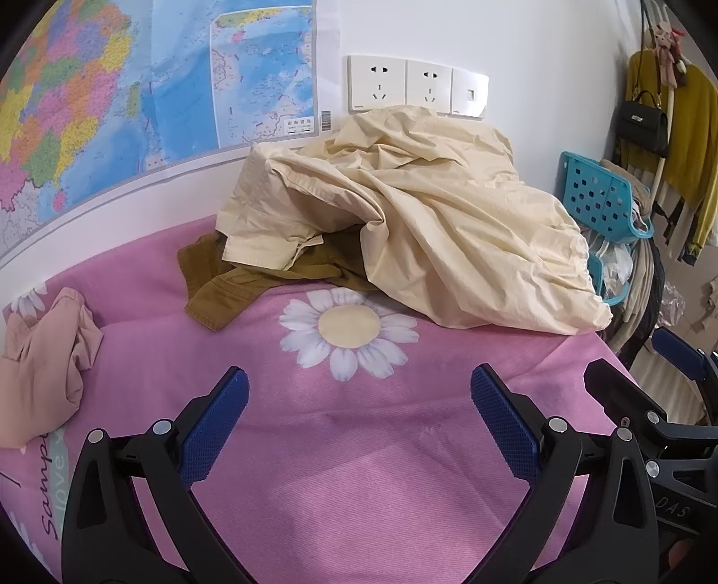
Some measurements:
Operator: the depth at the spot at (444, 273)? Reply in plain English.
Robot: Roughly 0.248m from the viewpoint.
Operator: Now find how far the spot at (261, 82) is from the spot at (238, 129). Reply in plain English.
Robot: Straight line: 0.074m.
Operator: distance camera the spot at (238, 129)
Reply in plain English.
Robot: About 0.303m.
Operator: Can you tell how far the spot at (261, 82) is from the camera? Reply in plain English.
Robot: Approximately 0.271m.
Operator: distance the spot at (444, 273) and the spot at (366, 487)
Reply in plain English.
Robot: About 0.198m.
Operator: is the spot at (366, 487) more distant from the lens than the spot at (394, 87)
Write 1 for yes and 0 for no.
Robot: 0
